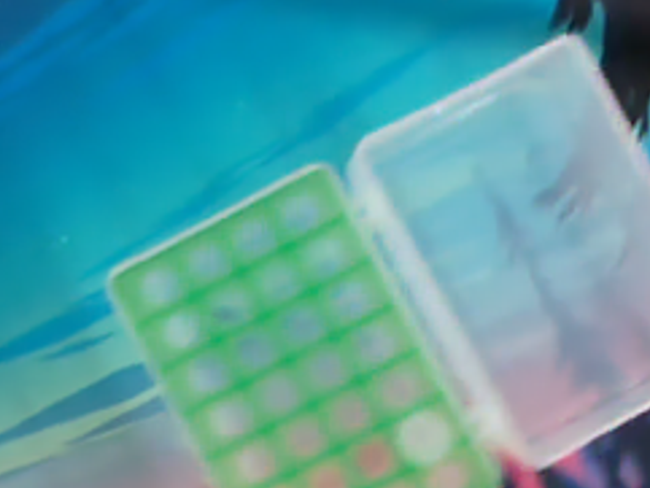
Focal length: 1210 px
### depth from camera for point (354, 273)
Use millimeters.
Approximately 408 mm.

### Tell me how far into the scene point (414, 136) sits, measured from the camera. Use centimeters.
Maybe 54.4 cm.

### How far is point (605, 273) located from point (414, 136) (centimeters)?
The distance is about 10.2 cm.

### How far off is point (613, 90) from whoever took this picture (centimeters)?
I'd estimate 54.9 cm.

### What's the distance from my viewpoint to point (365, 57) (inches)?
The depth is 21.5 in.

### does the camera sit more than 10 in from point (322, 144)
Yes.

